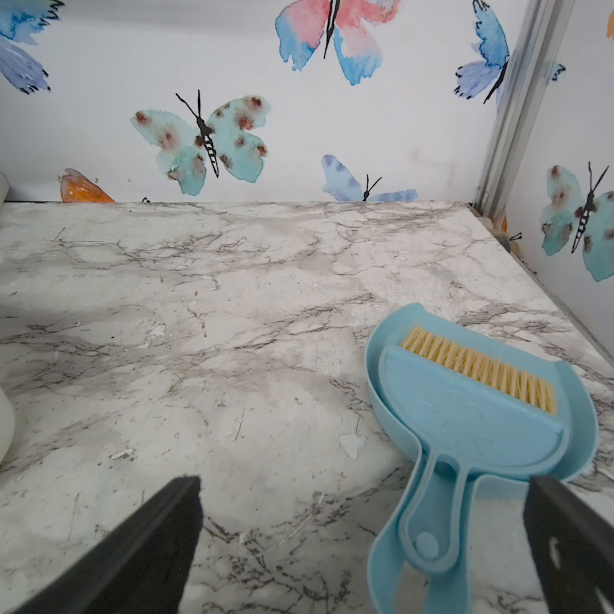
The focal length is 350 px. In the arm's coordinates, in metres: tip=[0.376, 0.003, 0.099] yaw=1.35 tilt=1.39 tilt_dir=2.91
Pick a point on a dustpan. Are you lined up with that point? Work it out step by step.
Dustpan: at (389, 579)
Going straight down, the gripper lands at: (339, 607)
Gap right in the image ≈ 0.016 m
Gap up in the image ≈ 0.000 m
Image right, in the arm's axes = (cos(yaw), sin(yaw)) = (cos(1.35), sin(1.35)) = (0.219, 0.976)
Image up, in the arm's axes = (-sin(yaw), cos(yaw)) = (-0.976, 0.219)
Move = gap right × image right + gap up × image up = 0.016 × (0.219, 0.976) + 0.000 × (-0.976, 0.219) = (0.004, 0.016) m
Goal = tip + move = (0.376, 0.003) + (0.004, 0.016) = (0.380, 0.019) m
Length of the move = √(0.004² + 0.016²) = 0.016 m
Lined up (within 0.02 m)? 0.016 < 0.02, so yes
